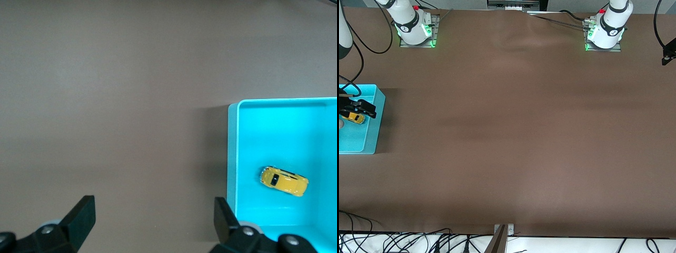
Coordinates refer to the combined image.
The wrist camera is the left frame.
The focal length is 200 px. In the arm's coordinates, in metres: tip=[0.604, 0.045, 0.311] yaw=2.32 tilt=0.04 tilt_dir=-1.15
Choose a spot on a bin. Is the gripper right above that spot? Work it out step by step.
Bin: at (232, 158)
Spot straight below the gripper: (169, 139)
Gap right in the image ~ 0.128 m
Gap up in the image ~ -0.027 m
Image right, in the arm's axes = (cos(yaw), sin(yaw)) = (cos(2.32), sin(2.32)) = (-0.681, 0.732)
Image up, in the arm's axes = (-sin(yaw), cos(yaw)) = (-0.732, -0.681)
Move = gap right * image right + gap up * image up = 0.128 * (-0.681, 0.732) + (-0.027) * (-0.732, -0.681) = (-0.067, 0.112) m
New position = tip + move = (0.604, 0.045) + (-0.067, 0.112) = (0.537, 0.157) m
Length of the move = sqrt((-0.067)**2 + 0.112**2) = 0.131 m
Lined up (within 0.02 m)? 0.131 >= 0.02, so no
